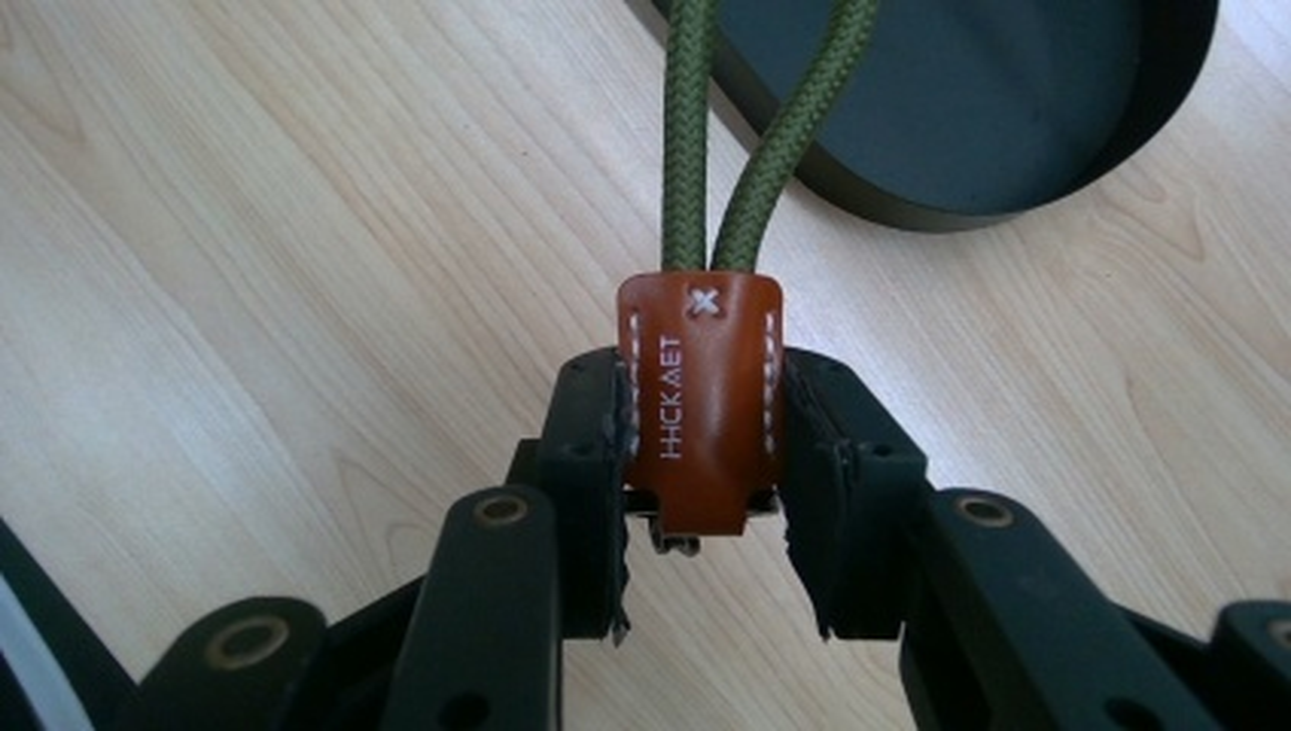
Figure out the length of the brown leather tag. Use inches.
1.5 inches
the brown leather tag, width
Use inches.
0.8 inches
